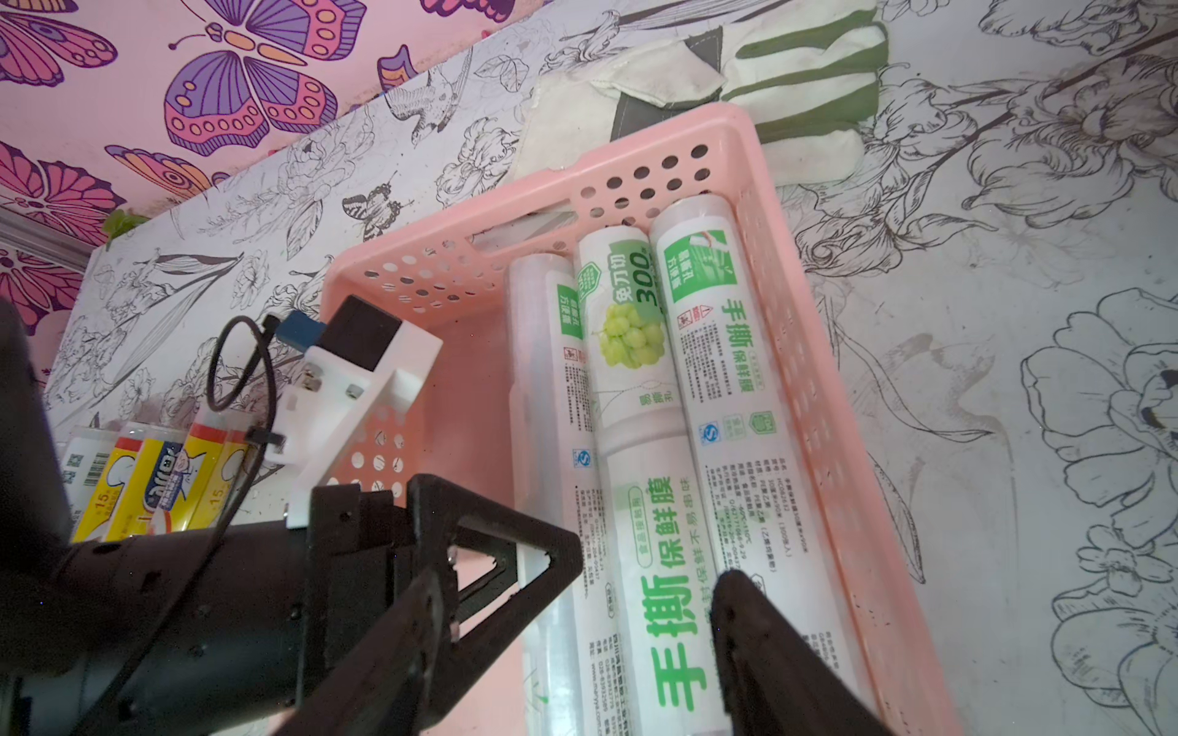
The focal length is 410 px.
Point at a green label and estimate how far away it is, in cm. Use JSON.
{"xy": [697, 262], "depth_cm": 21.1}
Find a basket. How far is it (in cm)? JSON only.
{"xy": [431, 269], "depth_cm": 26.6}
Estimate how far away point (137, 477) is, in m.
0.340
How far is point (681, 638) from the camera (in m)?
0.168
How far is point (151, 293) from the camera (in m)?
0.502
